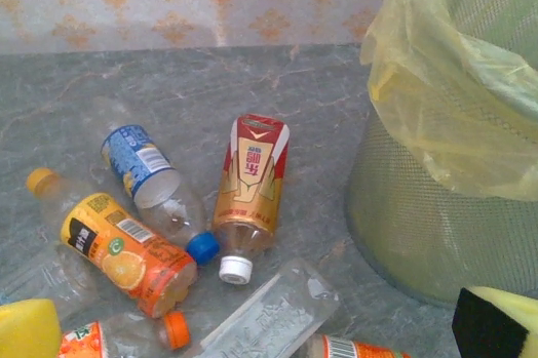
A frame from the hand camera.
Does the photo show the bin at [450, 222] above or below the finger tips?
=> above
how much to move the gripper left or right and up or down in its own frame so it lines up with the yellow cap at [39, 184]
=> left: 22.6 centimetres and down: 13.5 centimetres
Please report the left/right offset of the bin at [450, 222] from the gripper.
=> right: 14.3 centimetres
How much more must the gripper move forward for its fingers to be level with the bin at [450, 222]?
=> 17.9 centimetres
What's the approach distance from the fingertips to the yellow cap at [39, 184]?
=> 29.6 centimetres
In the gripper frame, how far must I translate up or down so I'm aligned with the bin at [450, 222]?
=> down: 9.8 centimetres
